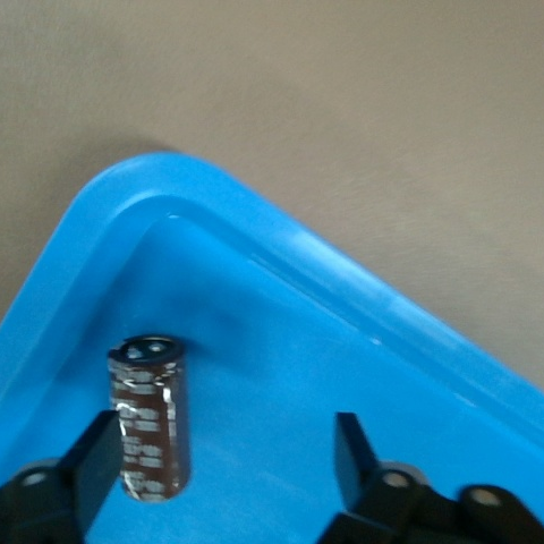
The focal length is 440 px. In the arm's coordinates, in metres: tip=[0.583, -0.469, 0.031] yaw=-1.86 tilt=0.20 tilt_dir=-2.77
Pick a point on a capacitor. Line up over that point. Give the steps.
Capacitor: at (149, 417)
Spot straight below the gripper: (223, 401)
Error right in the picture: about -0.028 m
Error up in the picture: about 0.014 m, after correcting for the viewing angle (in raw pixels, the point is below the landing spot)
Picture right, in the arm's axes = (cos(yaw), sin(yaw)) = (cos(-1.86), sin(-1.86)) = (-0.285, -0.958)
Picture up, in the arm's axes = (-sin(yaw), cos(yaw)) = (0.958, -0.285)
Move = error right * picture right + error up * picture up = -0.028 * (-0.285, -0.958) + 0.014 * (0.958, -0.285) = (0.021, 0.023) m
New position = tip + move = (0.583, -0.469) + (0.021, 0.023) = (0.604, -0.446) m
Distance to move = sqrt(0.021^2 + 0.023^2) = 0.031 m
Lined up before the move (within 0.02 m)? 0.031 >= 0.02, so no
